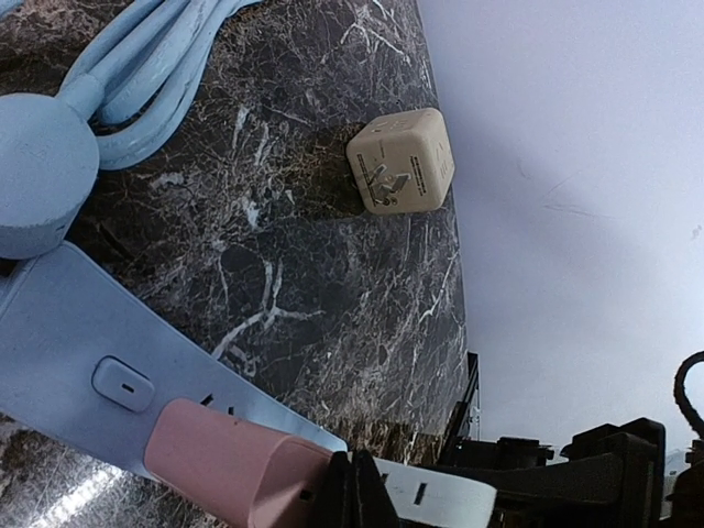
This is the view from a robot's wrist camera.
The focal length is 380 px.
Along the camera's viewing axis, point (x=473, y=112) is 50.1 centimeters out.
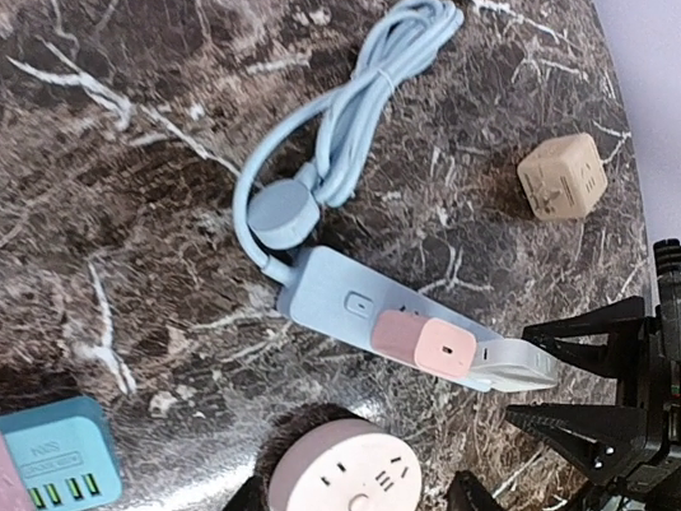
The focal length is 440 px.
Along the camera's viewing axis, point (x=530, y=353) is 24.4 centimeters out.
